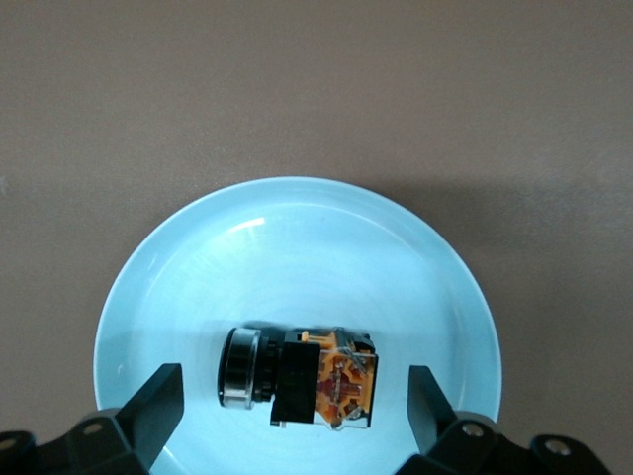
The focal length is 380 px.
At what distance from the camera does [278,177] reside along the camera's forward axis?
0.553 ft

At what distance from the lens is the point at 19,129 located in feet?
0.607

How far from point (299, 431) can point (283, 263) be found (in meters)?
0.085

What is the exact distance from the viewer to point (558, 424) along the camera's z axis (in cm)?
19.1

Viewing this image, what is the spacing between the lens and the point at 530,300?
0.609ft

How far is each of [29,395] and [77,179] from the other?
0.379 ft

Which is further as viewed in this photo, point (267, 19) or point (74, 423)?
point (74, 423)

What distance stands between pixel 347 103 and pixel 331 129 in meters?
0.014

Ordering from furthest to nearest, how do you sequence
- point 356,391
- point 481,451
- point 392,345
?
point 392,345
point 356,391
point 481,451

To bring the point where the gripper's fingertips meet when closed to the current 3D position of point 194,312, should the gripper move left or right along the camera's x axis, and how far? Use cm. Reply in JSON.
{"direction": "left", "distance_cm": 5.0}

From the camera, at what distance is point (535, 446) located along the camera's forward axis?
0.319ft

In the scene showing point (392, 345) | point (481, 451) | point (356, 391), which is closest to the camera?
point (481, 451)

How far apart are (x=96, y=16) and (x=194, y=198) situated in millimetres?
96

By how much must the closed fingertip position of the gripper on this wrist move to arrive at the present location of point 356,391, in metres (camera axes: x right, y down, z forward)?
(0.026, 0.001, -0.003)

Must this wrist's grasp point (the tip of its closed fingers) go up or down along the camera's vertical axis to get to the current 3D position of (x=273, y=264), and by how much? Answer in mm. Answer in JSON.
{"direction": "up", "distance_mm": 51}

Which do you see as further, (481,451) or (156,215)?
(156,215)

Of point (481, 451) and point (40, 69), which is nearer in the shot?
point (481, 451)

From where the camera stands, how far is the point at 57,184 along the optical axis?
18.7 cm

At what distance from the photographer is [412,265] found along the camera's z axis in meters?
0.175

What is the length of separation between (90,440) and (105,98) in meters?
0.153

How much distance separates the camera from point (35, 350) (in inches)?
7.69

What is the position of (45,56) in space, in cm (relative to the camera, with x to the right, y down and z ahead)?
(-13.1, -8.8, 18.2)

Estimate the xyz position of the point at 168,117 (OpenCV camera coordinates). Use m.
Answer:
(-0.072, -0.060, 0.182)

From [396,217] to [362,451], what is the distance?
11.8 cm

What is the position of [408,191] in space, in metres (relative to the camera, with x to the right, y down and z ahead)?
(0.042, -0.024, 0.182)

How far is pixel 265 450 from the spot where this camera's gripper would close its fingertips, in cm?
5.3

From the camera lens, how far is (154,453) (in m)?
0.126
